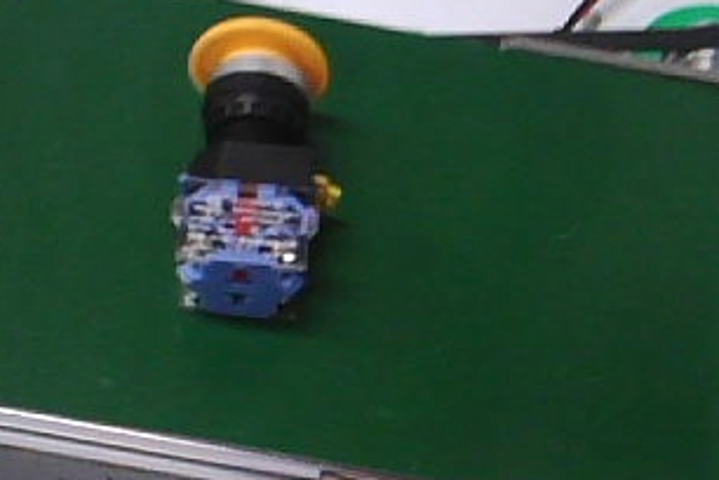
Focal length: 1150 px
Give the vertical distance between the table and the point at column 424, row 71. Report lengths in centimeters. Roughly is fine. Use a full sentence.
Measured up from the table, the point at column 424, row 71 is at 7 centimetres.

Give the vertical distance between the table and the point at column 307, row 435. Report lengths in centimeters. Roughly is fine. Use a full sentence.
Relative to the table, the height of the point at column 307, row 435 is 7 centimetres.

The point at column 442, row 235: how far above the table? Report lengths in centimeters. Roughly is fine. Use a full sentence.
Relative to the table, the height of the point at column 442, row 235 is 7 centimetres.

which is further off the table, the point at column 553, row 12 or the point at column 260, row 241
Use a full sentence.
The one that's higher is the point at column 260, row 241.

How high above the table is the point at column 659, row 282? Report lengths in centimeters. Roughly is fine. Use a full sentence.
Relative to the table, the height of the point at column 659, row 282 is 7 centimetres.

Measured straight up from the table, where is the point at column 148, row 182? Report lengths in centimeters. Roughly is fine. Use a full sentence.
Measured up from the table, the point at column 148, row 182 is at 7 centimetres.

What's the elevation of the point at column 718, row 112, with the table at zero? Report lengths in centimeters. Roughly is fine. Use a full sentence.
Relative to the table, the height of the point at column 718, row 112 is 7 centimetres.

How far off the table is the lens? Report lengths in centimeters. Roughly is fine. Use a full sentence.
The lens's height over the table is 33 centimetres.

